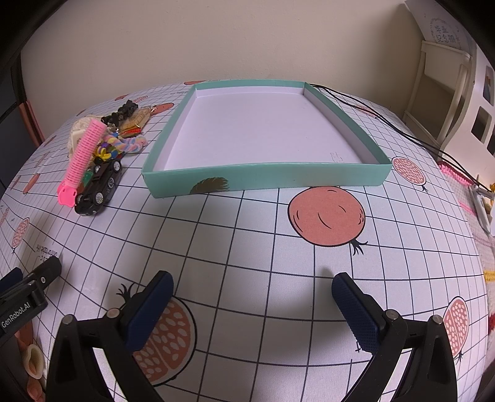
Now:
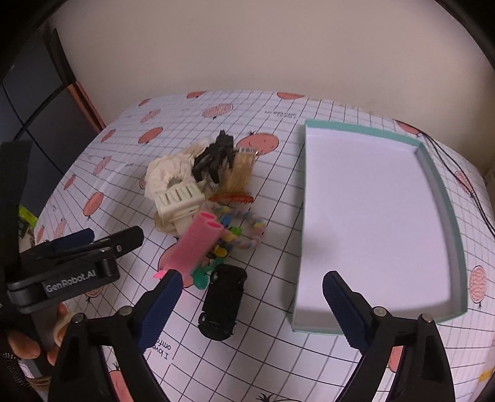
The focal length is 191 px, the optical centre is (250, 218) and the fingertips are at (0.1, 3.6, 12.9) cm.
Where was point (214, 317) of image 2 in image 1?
[87, 194]
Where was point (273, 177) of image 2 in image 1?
[163, 120]
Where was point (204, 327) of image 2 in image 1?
[79, 205]
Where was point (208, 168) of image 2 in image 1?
[112, 120]
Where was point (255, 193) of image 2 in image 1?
[146, 130]
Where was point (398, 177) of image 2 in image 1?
[280, 104]
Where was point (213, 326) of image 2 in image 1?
[86, 202]
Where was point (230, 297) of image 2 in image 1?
[101, 175]
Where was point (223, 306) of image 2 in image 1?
[94, 184]
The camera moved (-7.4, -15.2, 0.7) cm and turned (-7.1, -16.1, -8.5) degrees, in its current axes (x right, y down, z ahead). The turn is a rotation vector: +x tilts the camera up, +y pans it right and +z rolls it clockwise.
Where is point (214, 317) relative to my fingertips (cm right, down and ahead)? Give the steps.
Same point in image 1: (87, 194)
Lens distortion: too large to triangulate
Depth ≈ 15.4 cm
Right of the camera ≈ -3.3 cm
Down from the camera ≈ 9.0 cm
From the fingertips = (right, down, depth) - fingertips = (-3.3, 9.0, 15.4) - (0.1, 3.6, 12.9) = (-3.4, 5.4, 2.5) cm
Is that point where the fingertips would close? no
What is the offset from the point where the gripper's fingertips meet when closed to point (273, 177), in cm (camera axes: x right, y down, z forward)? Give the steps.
Same point in image 1: (163, 120)
Lens distortion: too large to triangulate
Depth ≈ 25.9 cm
Right of the camera = (x - centre x) * depth / focal length = (273 - 250) * 25.9 / 191 = 3.1 cm
Down from the camera = (y - centre y) * depth / focal length = (177 - 218) * 25.9 / 191 = -5.6 cm
From the fingertips = (right, down, depth) - fingertips = (3.1, -5.6, 25.9) - (0.1, 3.6, 12.9) = (3.0, -9.2, 13.0) cm
Is that point where the fingertips would close? no
